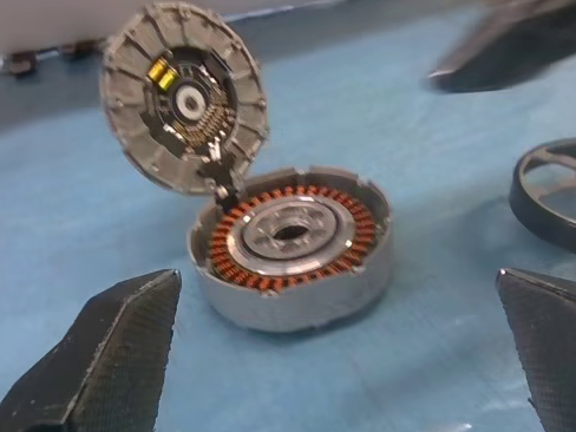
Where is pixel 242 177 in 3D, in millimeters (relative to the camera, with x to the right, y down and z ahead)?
(-24, -21, 252)

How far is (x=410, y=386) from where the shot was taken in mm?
169

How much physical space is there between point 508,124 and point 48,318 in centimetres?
31.2

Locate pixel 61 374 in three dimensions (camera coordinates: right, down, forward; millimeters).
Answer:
(-32, 23, 65)

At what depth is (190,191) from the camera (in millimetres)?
233

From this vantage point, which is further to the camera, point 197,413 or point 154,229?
point 154,229

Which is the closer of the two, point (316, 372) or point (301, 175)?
point (316, 372)

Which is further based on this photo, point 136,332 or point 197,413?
point 197,413

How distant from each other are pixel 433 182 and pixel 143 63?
0.17 m

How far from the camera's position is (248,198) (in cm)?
25.1

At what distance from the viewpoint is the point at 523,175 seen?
0.766ft

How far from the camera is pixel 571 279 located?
0.652 feet

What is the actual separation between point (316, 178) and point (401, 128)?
0.12m

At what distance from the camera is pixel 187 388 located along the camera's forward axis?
0.603 feet

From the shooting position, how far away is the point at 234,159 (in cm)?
24.9

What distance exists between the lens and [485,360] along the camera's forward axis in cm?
17.3

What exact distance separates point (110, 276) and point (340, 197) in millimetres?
131

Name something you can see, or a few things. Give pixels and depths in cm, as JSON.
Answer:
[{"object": "lid", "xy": [187, 92], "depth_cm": 23.7}, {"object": "motor housing", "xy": [292, 246], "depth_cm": 21.0}]
